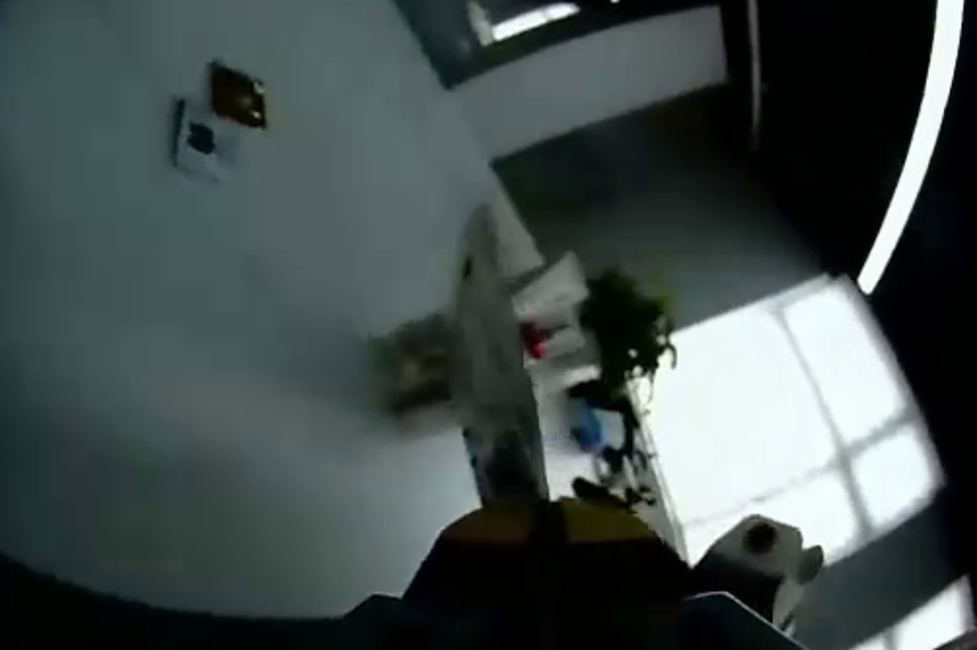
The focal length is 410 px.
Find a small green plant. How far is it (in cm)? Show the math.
Pixel: (629, 322)
Endpoints: (611, 271), (645, 379)
Size in the image = sqrt((645 - 611)^2 + (379 - 271)^2) = 113 px
Actual size: about 32.4 cm
Depth = focal length * actual size / size in the image = 410 * 32.4 / 113 = 117.6 cm
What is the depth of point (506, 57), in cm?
238.9
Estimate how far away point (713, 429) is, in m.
2.217
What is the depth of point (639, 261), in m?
2.843
